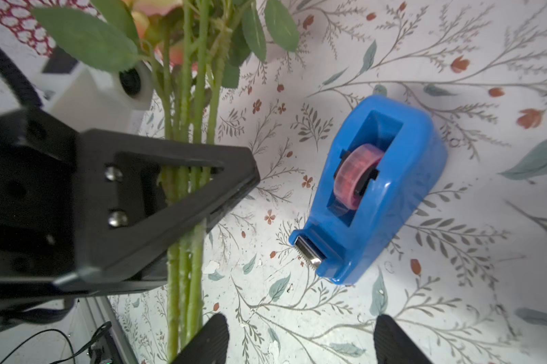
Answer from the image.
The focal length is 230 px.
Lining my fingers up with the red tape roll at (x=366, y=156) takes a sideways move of four centimetres right.
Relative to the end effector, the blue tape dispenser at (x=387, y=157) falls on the right.
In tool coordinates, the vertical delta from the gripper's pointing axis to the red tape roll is five centimetres up.
